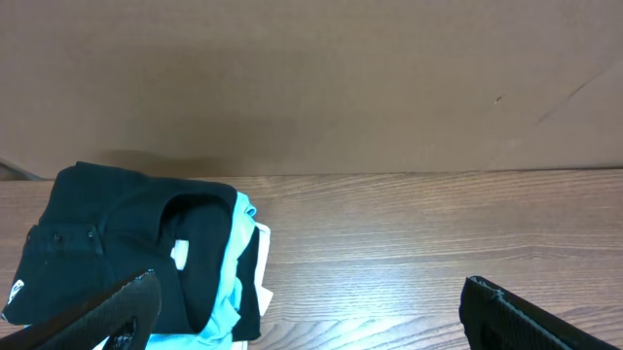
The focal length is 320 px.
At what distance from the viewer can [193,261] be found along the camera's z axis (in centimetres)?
34.0

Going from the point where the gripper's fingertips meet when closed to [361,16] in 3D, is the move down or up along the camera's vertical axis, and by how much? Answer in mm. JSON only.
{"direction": "up", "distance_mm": 181}

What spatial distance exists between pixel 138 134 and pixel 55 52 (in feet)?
0.50

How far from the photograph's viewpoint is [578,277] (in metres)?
0.53

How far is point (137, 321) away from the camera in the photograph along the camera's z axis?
3.30 inches

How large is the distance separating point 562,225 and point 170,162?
712mm

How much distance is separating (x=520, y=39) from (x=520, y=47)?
13mm

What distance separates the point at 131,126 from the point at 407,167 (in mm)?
456

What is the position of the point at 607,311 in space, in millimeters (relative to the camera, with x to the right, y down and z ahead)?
(478, 220, 508)

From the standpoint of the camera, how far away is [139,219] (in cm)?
32.7

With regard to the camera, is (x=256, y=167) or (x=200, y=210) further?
(x=256, y=167)

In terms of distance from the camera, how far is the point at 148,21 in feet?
0.92

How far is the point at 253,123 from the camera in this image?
43.5 centimetres

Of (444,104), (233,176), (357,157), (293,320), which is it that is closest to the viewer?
(444,104)

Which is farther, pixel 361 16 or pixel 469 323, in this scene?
pixel 361 16

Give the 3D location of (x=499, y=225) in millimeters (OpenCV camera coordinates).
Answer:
(343, 90, 575)

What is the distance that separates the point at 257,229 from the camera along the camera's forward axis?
462 mm

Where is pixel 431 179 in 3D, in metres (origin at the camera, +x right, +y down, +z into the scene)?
(0.232, 0.007, 0.615)

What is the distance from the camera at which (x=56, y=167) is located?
1.719 ft

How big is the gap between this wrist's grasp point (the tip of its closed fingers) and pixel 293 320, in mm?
423

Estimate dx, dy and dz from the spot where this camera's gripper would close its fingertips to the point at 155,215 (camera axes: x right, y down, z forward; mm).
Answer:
(-163, 7, 233)

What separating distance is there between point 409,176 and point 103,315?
23.41 inches

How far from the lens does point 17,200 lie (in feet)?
1.81

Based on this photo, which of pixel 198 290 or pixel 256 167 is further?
pixel 256 167

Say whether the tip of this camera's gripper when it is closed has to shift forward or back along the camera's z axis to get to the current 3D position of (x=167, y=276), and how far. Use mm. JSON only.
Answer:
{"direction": "forward", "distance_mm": 235}

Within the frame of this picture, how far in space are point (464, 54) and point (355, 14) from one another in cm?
13.8

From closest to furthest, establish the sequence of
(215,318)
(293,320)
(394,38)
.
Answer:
(394,38) < (215,318) < (293,320)
